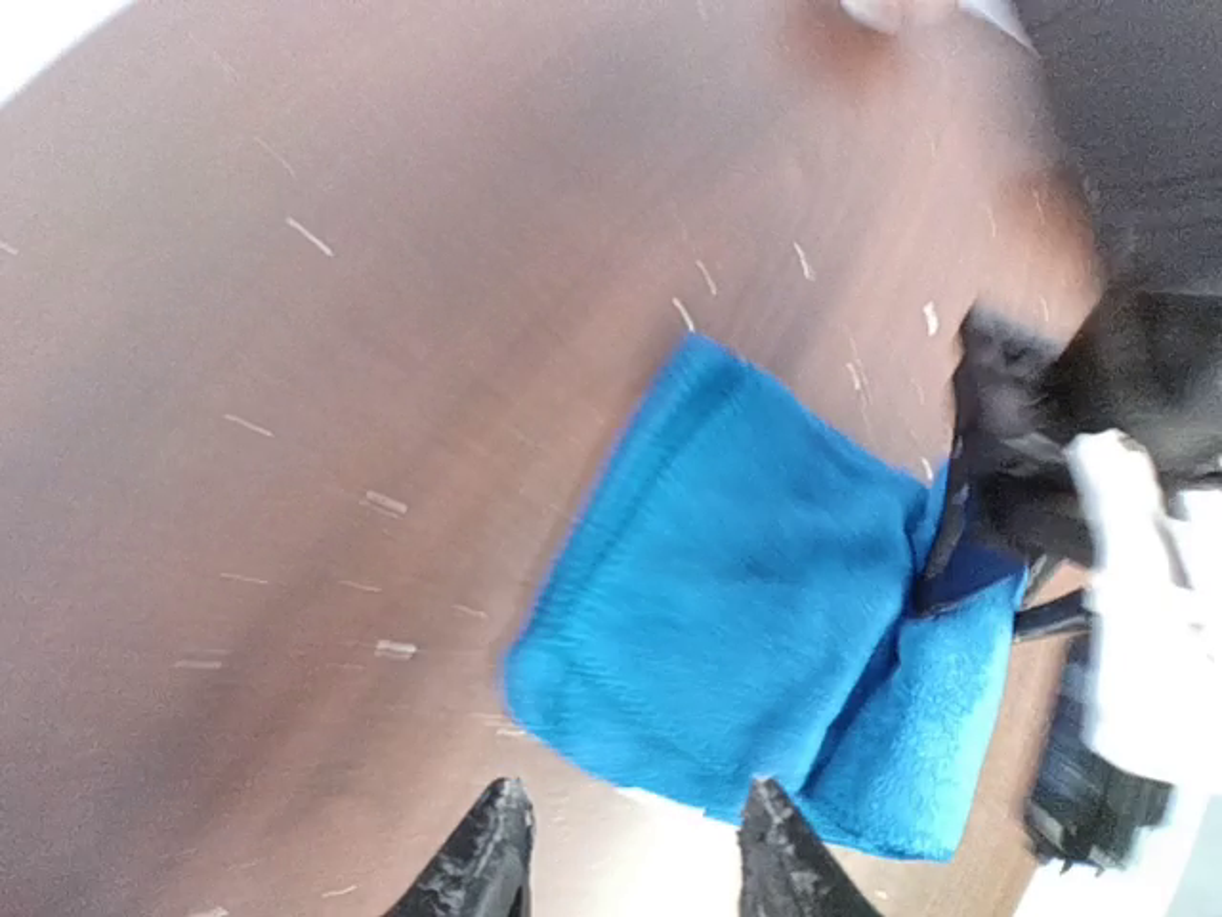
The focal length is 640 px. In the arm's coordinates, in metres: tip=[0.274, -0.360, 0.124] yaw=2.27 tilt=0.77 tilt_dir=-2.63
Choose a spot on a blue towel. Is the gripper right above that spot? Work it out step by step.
Blue towel: pixel (718, 639)
Going straight down, the gripper lands at: (572, 751)
Gap right in the picture ≈ 0.047 m
Gap up in the picture ≈ 0.037 m
Picture right, in the arm's axes = (cos(yaw), sin(yaw)) = (cos(2.27), sin(2.27)) = (-0.644, 0.765)
Picture up, in the arm's axes = (-sin(yaw), cos(yaw)) = (-0.765, -0.644)
Move = gap right * picture right + gap up * picture up = 0.047 * (-0.644, 0.765) + 0.037 * (-0.765, -0.644) = (-0.059, 0.012) m
New position = tip + move = (0.274, -0.360) + (-0.059, 0.012) = (0.215, -0.348) m
Distance to move = sqrt((-0.059)^2 + 0.012^2) = 0.060 m
Lined up (within 0.02 m)? 0.060 >= 0.02, so no
